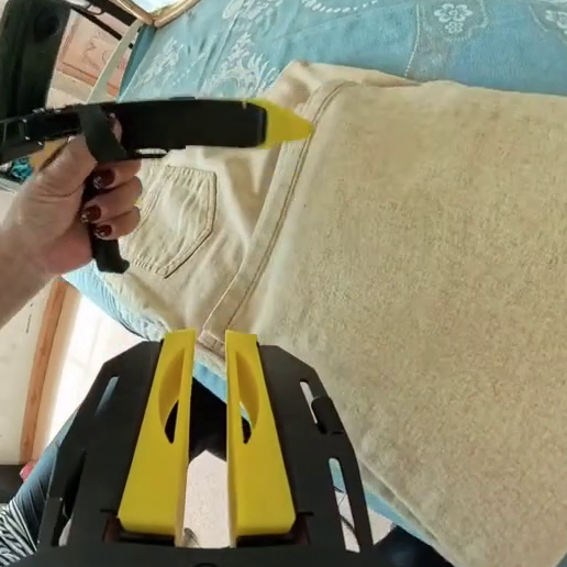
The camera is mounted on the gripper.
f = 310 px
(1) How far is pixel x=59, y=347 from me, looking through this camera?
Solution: 228.7 centimeters from the camera.
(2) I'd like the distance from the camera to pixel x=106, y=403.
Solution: Looks like 7.1 centimeters.
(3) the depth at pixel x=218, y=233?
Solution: Approximately 28.8 centimeters.
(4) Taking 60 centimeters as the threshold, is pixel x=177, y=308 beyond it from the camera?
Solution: no
